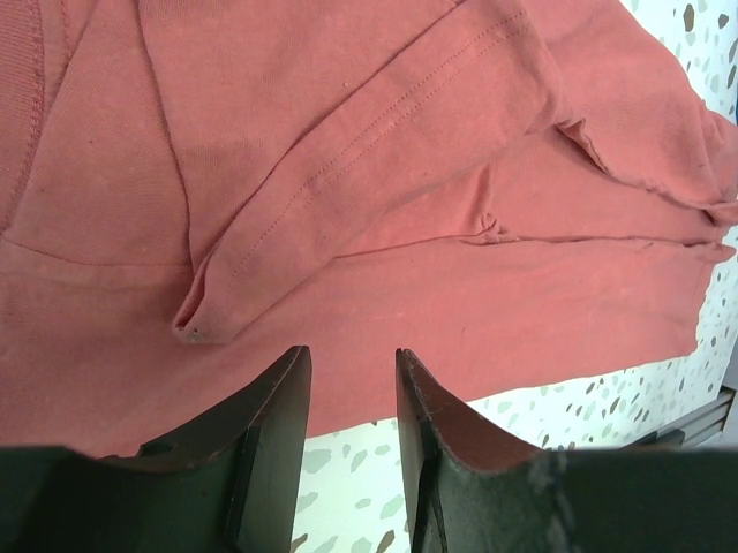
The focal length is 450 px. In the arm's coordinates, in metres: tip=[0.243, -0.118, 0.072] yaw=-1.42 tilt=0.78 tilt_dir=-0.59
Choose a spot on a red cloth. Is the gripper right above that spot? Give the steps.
Red cloth: pixel (482, 184)
Spot straight below the gripper: (281, 303)
Gap right in the picture ~ 0.122 m
Gap up in the picture ~ 0.045 m
Picture right, in the arm's axes = (cos(yaw), sin(yaw)) = (cos(-1.42), sin(-1.42)) = (0.150, -0.989)
Picture up, in the arm's axes = (-sin(yaw), cos(yaw)) = (0.989, 0.150)
Move = gap right * picture right + gap up * picture up = 0.122 * (0.150, -0.989) + 0.045 * (0.989, 0.150) = (0.063, -0.114) m
New position = tip + move = (0.243, -0.118) + (0.063, -0.114) = (0.306, -0.232) m
Distance to move = sqrt(0.063**2 + (-0.114)**2) = 0.130 m
Lined up (within 0.02 m)? 0.130 >= 0.02, so no
